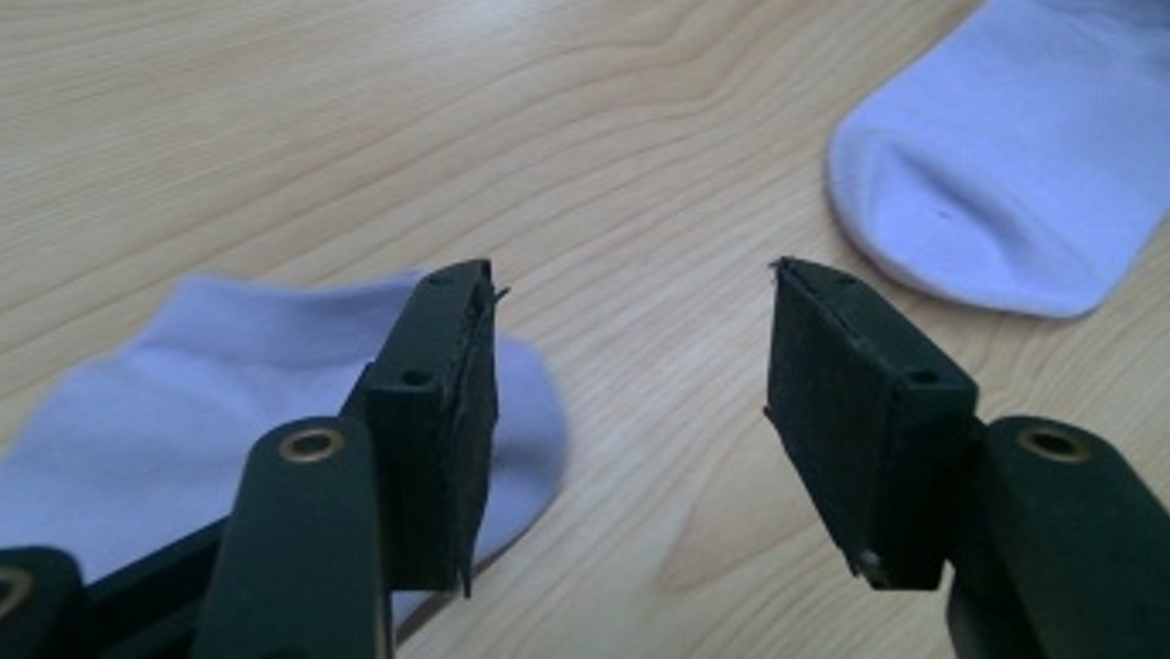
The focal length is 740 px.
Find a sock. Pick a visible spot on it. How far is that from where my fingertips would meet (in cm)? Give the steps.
Where the fingertips would meet: at (619, 326), depth ≈ 11.4 cm
Sock: at (1014, 162), depth ≈ 20.8 cm
Forward = object depth - fingertip depth = 20.8 - 11.4 = 9.4 cm
Right of the fingertips ≈ 12.0 cm
Down from the fingertips ≈ -4.0 cm
Total distance = √(forward² + right² + down²) = √(9.4² + 12.0² + (-4.0)²) = 15.8 cm
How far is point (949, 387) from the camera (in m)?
0.069
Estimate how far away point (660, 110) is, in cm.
21.4
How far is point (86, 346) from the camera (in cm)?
16.3
